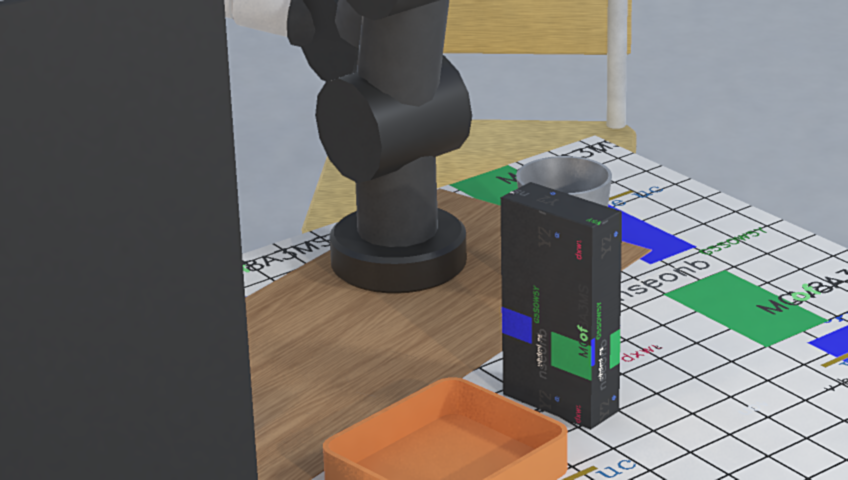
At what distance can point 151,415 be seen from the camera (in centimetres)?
139.0

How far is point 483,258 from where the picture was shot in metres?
1.959

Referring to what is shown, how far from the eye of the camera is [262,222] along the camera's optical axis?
397.6cm

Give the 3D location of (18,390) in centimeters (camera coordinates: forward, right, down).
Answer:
(133.0, -24.9, 9.2)

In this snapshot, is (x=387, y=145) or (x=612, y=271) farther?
(x=387, y=145)

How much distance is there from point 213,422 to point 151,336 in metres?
0.085

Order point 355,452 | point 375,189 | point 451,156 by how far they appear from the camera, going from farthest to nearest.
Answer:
point 451,156 > point 375,189 > point 355,452

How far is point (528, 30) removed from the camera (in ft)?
10.195

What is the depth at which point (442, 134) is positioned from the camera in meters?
1.872

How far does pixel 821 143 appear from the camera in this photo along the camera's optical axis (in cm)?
423.6

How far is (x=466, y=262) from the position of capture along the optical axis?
195.3 centimetres

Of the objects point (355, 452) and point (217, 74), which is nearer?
point (217, 74)

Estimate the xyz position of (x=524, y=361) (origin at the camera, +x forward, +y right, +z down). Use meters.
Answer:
(1.706, 0.079, 0.096)

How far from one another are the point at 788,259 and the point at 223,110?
30.01 inches

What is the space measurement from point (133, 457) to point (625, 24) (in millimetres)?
1809

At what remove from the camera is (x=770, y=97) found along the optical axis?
4.459 m

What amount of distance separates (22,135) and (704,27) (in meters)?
3.701
